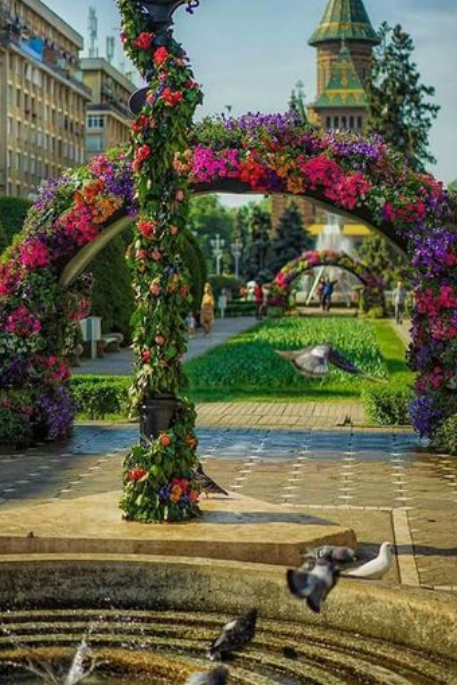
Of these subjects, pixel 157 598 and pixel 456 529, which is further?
pixel 456 529

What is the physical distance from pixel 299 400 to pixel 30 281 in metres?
7.75

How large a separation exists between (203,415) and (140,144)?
1093 cm

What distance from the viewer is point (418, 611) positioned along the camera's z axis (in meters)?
7.00

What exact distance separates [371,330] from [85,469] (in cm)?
2972

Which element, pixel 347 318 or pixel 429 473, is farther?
pixel 347 318

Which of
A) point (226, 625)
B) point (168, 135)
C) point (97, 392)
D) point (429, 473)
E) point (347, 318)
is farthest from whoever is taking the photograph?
point (347, 318)

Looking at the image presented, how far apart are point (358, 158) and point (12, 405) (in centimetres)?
482

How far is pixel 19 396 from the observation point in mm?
16263

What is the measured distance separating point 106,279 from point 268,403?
12758mm

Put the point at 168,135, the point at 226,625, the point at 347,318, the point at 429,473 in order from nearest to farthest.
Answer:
the point at 226,625, the point at 168,135, the point at 429,473, the point at 347,318

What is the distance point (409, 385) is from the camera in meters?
18.7

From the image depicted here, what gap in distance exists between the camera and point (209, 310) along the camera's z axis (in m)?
42.1

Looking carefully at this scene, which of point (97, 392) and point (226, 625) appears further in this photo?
point (97, 392)

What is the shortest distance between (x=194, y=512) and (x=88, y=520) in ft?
2.38

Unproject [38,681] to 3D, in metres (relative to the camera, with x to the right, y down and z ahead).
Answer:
(-0.90, 1.59, 6.74)

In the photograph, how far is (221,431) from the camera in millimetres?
18315

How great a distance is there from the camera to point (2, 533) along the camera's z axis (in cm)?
904

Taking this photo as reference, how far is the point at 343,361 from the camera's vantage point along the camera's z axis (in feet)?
72.0

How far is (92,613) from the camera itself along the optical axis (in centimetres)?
750

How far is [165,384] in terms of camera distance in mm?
9755

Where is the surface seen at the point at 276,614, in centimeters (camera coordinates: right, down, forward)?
(25, 142, 749)

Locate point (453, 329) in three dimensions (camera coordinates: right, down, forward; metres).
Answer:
(2.47, -0.15, 15.58)
